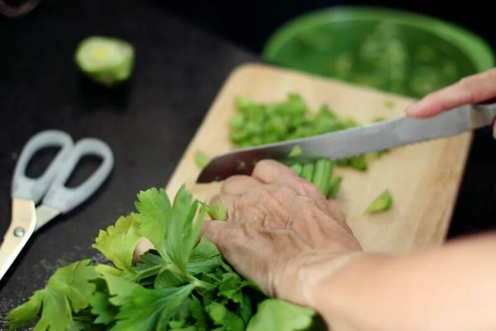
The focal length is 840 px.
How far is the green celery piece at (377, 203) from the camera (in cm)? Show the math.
Opposite edges: (366, 214), (389, 191)
True size ≈ 2.4 cm
Apparent size = sqrt((389 - 366)^2 + (214 - 191)^2) = 33 px
Distance from the camera = focal length * true size / apparent size = 840 * 2.4 / 33 = 61.1 cm
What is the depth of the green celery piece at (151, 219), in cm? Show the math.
Opposite edges: (163, 189), (151, 243)
True size ≈ 3.6 cm
Apparent size = sqrt((163 - 151)^2 + (243 - 189)^2) = 55 px
Distance from the camera = focal length * true size / apparent size = 840 * 3.6 / 55 = 55.0 cm
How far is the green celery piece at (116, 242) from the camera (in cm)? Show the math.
Opposite edges: (134, 213), (116, 267)
True size ≈ 3.6 cm
Apparent size = sqrt((134 - 116)^2 + (267 - 213)^2) = 57 px
Distance from the camera = focal length * true size / apparent size = 840 * 3.6 / 57 = 53.1 cm
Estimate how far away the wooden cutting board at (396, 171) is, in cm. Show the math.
Opposite edges: (200, 125), (458, 192)
True size ≈ 20.9 cm
Apparent size = sqrt((458 - 200)^2 + (192 - 125)^2) = 267 px
Distance from the camera = focal length * true size / apparent size = 840 * 20.9 / 267 = 65.8 cm
